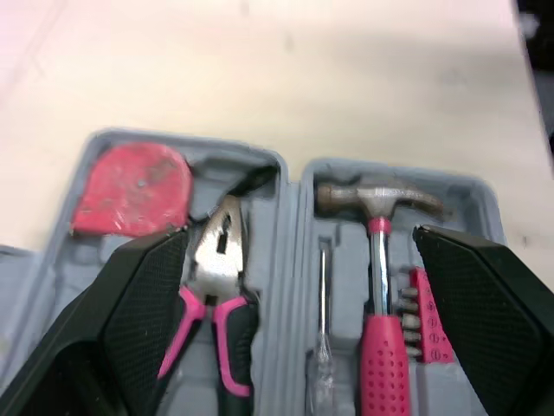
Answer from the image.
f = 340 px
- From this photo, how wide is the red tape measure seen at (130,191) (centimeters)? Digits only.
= 6.0
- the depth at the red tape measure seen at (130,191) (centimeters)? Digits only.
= 18.9
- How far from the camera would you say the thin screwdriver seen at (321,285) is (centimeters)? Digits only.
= 17.6
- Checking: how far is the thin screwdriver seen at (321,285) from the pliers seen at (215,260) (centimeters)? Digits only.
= 5.6
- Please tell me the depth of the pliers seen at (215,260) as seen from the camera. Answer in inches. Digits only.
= 6.9
